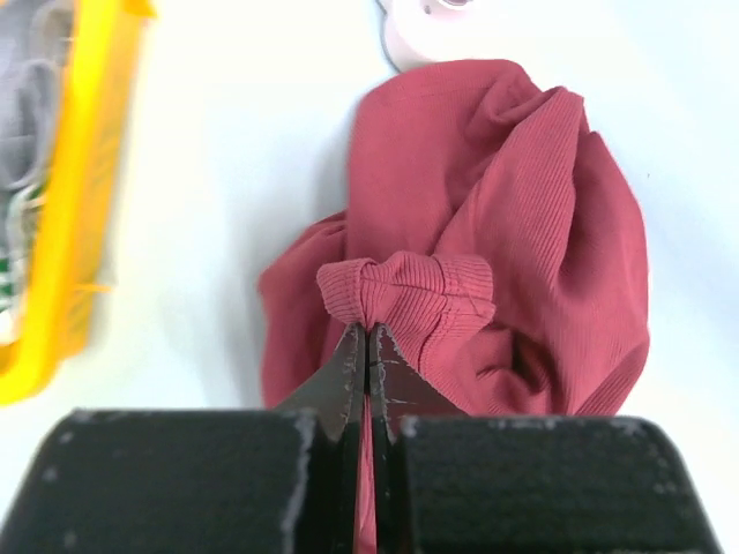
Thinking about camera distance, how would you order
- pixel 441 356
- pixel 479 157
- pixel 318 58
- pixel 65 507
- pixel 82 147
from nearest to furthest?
pixel 65 507
pixel 441 356
pixel 82 147
pixel 479 157
pixel 318 58

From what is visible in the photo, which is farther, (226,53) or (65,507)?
(226,53)

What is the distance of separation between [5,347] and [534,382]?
0.22 m

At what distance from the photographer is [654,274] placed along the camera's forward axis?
0.868 ft

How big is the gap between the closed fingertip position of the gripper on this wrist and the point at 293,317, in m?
0.06

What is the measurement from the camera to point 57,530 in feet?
0.10

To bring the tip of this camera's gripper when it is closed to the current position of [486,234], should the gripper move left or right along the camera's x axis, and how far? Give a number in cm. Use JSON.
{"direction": "right", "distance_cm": 5.1}

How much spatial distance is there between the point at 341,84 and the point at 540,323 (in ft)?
0.57

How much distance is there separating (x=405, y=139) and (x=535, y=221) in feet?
0.28

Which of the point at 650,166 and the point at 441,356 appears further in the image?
the point at 650,166

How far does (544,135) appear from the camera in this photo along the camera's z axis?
19.7cm

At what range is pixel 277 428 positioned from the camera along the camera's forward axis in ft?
0.11

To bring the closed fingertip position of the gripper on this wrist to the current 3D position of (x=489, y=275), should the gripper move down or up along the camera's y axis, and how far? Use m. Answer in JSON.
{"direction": "up", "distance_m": 0.020}

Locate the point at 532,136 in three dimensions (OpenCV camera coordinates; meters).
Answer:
(0.070, -0.063, 0.197)

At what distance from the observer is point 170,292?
0.779 ft

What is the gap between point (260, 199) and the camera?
0.25 meters

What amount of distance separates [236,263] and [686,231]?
0.27 meters

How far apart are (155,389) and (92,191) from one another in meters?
0.10

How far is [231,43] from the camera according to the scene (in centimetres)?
25.3

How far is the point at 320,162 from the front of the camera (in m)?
0.25

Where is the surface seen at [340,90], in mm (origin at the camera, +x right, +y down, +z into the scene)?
(-19, -108, 256)

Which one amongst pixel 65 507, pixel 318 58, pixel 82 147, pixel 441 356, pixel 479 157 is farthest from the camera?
pixel 318 58

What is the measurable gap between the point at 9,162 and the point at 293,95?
5.46 inches

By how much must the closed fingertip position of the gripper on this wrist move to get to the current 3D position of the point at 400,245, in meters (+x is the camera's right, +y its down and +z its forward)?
(0.014, -0.034, 0.059)

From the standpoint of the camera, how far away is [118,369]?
0.23 meters

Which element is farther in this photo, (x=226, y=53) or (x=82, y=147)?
(x=226, y=53)

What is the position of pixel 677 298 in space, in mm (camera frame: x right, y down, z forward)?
(180, 11, 265)
